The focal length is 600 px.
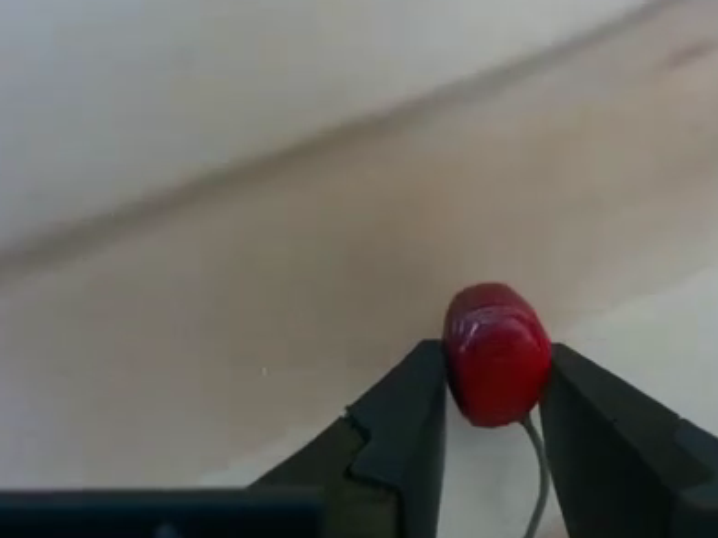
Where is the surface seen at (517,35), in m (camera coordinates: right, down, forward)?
(0.029, -0.042, 0.104)

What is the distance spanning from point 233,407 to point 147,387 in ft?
0.05

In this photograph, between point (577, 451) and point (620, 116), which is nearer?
point (577, 451)

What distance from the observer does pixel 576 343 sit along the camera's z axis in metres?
0.12

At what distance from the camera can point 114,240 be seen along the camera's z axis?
10.3 centimetres

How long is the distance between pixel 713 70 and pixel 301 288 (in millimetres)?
92

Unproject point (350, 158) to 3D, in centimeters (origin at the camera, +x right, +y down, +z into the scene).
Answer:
(-0.1, -1.9, 10.5)

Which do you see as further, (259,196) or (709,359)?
(709,359)

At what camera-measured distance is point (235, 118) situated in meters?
0.10

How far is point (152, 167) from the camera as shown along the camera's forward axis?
101mm

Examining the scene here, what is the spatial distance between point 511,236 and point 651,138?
3.5 centimetres

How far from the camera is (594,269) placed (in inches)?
4.56

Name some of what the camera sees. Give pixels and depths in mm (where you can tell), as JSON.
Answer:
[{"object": "thin stem", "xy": [539, 489]}, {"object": "small red cherry", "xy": [493, 354], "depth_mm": 96}]

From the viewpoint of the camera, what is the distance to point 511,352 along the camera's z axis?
9.6 cm

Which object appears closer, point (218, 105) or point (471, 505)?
point (218, 105)

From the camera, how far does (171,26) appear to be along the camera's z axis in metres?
0.10

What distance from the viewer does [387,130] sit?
0.343 feet

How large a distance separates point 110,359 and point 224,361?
1.8cm
